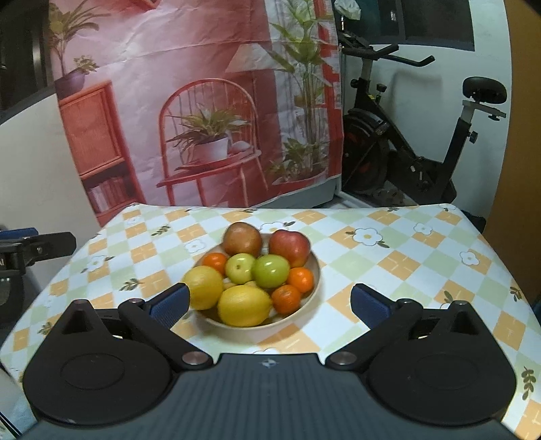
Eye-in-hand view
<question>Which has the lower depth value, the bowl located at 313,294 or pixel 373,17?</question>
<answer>bowl located at 313,294</answer>
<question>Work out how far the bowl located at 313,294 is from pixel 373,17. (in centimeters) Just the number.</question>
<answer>183.6</answer>
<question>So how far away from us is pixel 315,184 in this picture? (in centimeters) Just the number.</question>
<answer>131.1</answer>
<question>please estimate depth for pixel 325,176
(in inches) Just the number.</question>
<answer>52.2</answer>
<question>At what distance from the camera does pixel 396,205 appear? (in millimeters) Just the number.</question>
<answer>1336</answer>
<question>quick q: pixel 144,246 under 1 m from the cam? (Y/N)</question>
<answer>Y</answer>
